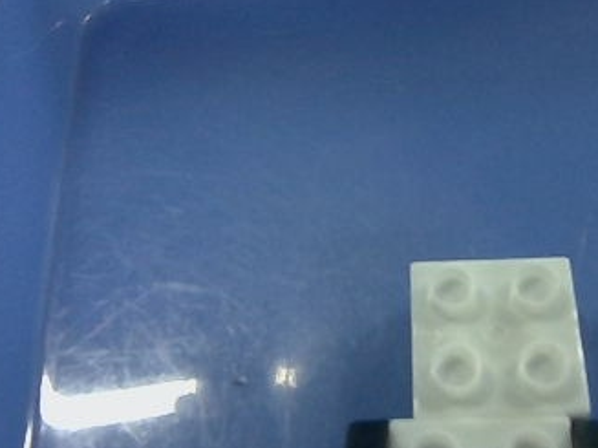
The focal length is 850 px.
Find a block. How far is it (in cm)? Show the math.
Position in the image: (496, 328)
Edge pixels: (412, 341), (578, 336)
Size in the image = √((578 − 412)² + (341 − 336)²) = 166 px
Actual size ≈ 3.2 cm
Distance from the camera = focal length × actual size / size in the image = 850 × 3.2 / 166 = 16.4 cm
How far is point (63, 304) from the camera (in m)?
0.188
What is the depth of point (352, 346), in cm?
18.1
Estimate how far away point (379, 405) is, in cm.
17.4
